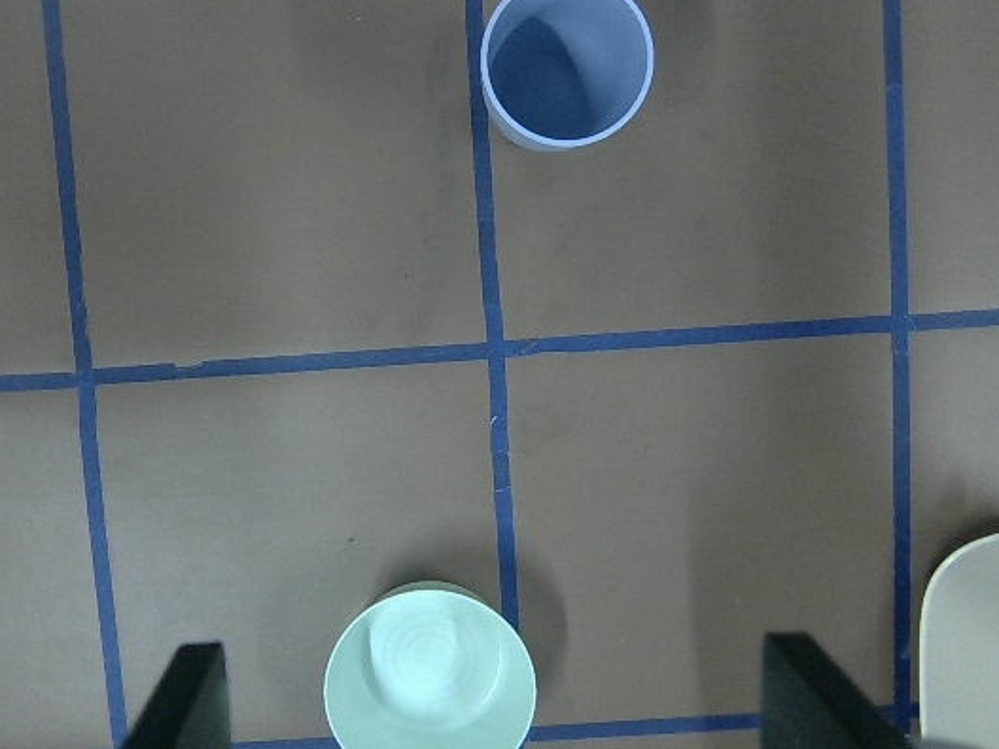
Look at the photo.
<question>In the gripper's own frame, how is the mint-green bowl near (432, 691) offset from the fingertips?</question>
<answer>0.8 centimeters to the left, 19.8 centimeters down, 35.9 centimeters forward</answer>
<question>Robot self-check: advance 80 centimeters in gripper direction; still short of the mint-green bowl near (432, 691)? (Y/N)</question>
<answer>N</answer>
